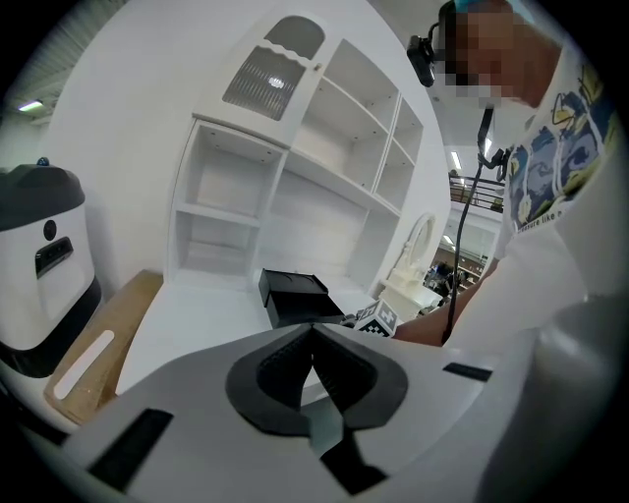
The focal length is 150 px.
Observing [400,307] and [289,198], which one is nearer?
[289,198]

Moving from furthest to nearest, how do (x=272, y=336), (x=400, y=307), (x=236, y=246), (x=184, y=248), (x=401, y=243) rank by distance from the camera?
(x=401, y=243), (x=400, y=307), (x=236, y=246), (x=184, y=248), (x=272, y=336)

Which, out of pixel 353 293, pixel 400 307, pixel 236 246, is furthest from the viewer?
pixel 400 307

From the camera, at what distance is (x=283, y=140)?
14.11 inches

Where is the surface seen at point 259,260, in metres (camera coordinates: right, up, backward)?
(-0.257, -0.042, -0.714)

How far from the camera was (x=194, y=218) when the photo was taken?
50.7cm

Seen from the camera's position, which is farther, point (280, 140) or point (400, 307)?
point (400, 307)

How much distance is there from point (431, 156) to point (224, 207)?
1.76 meters

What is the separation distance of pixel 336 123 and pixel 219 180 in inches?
22.98

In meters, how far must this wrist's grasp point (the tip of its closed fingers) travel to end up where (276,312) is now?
0.31

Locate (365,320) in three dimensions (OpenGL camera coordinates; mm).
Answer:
(111, -142, -282)

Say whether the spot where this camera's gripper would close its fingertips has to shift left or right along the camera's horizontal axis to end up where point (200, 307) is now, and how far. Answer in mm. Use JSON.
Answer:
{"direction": "left", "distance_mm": 320}

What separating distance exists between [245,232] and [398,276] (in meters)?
1.33

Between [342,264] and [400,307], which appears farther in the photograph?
[400,307]

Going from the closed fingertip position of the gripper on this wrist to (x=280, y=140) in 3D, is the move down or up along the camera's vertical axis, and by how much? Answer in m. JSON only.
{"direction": "up", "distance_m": 0.367}

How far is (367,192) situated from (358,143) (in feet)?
1.11

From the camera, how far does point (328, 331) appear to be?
93 millimetres

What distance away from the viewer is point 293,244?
767 millimetres

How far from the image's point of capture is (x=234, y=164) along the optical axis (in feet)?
1.66

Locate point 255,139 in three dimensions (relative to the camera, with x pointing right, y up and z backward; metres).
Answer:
(-0.156, 0.311, -0.337)

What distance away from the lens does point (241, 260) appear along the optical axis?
0.66m

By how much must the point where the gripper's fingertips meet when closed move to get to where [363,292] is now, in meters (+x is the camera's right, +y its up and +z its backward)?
(0.304, -0.189, -0.744)

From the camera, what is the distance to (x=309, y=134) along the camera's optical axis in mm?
580

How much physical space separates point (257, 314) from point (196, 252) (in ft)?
1.35

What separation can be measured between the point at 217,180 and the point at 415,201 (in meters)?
1.45

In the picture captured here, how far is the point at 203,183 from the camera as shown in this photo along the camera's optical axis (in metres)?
0.48

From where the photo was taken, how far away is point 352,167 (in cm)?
68.5
